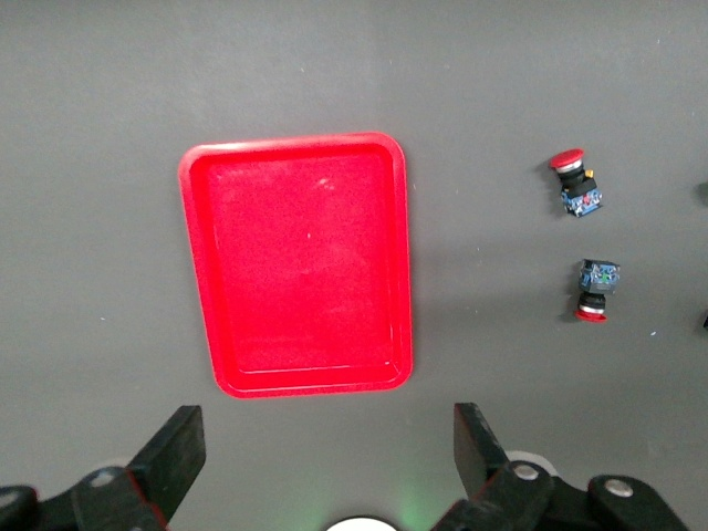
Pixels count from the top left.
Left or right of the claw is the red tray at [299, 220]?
left
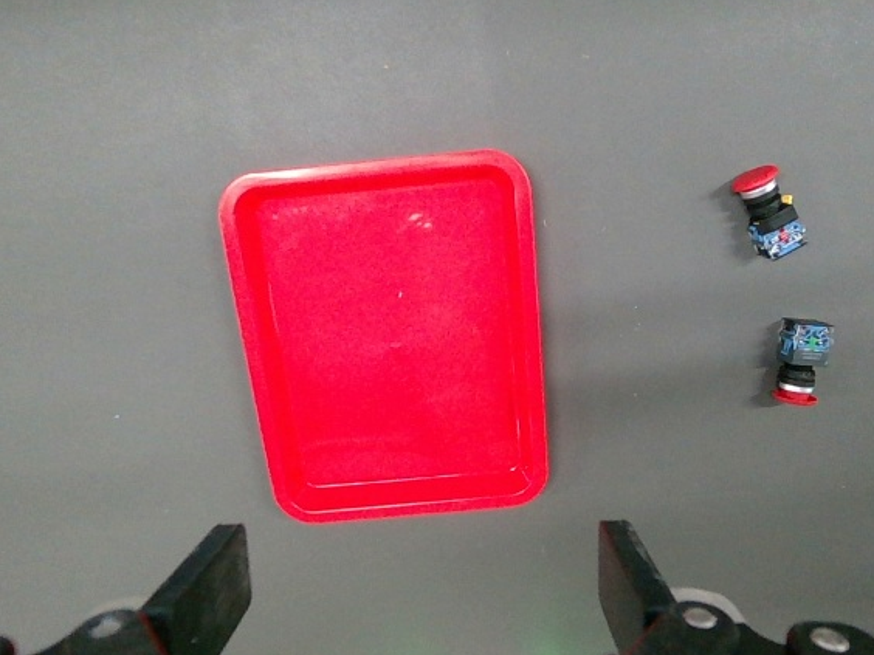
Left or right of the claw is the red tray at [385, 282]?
left
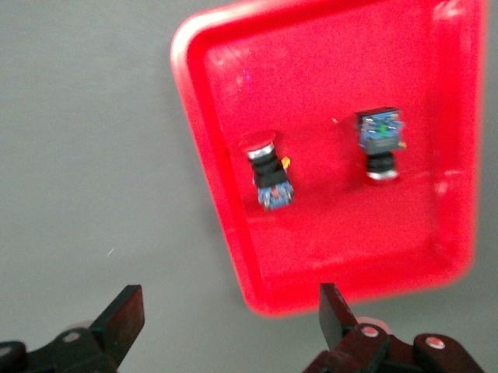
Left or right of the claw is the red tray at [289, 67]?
right
